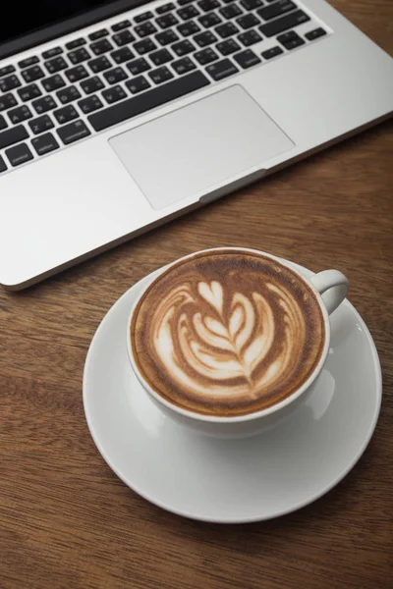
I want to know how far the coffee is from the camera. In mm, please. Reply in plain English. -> The distance from the camera to the coffee is 479 millimeters.
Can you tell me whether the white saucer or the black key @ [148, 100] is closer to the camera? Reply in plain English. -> Weighing the white saucer against the black key @ [148, 100] for camera distance, the nearer is the white saucer.
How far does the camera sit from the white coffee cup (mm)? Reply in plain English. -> The depth of the white coffee cup is 449 millimeters.
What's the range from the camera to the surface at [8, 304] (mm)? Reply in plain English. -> The image puts the surface at [8, 304] at a depth of 572 millimeters.
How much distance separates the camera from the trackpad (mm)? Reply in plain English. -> From the look of it, the trackpad is 607 millimeters from the camera.
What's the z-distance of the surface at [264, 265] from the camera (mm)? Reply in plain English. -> The range from the camera to the surface at [264, 265] is 497 millimeters.
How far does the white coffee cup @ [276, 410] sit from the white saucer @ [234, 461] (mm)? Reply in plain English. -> The white coffee cup @ [276, 410] lies at a distance from the white saucer @ [234, 461] of about 59 millimeters.
